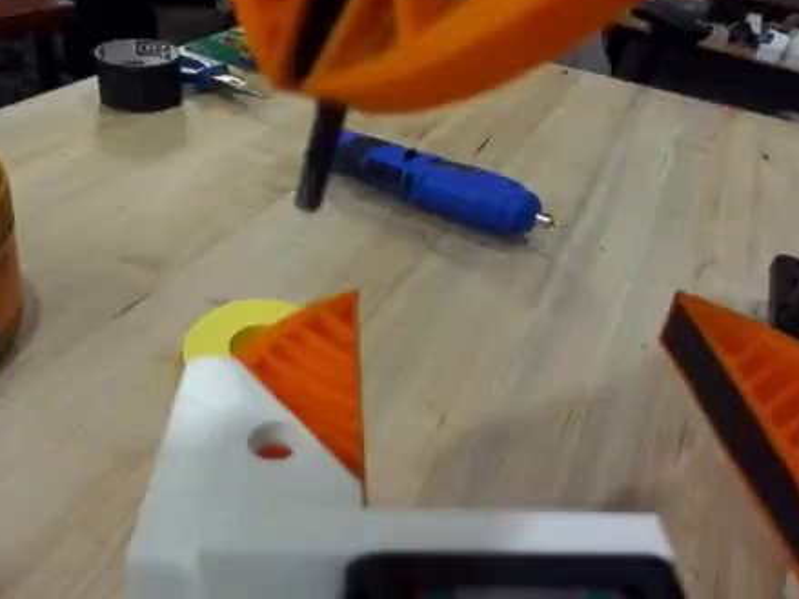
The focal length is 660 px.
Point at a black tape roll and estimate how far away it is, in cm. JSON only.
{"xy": [139, 81], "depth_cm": 66.0}
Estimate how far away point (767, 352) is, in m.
0.171
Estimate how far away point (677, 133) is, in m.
0.767
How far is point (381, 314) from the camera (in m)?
0.449
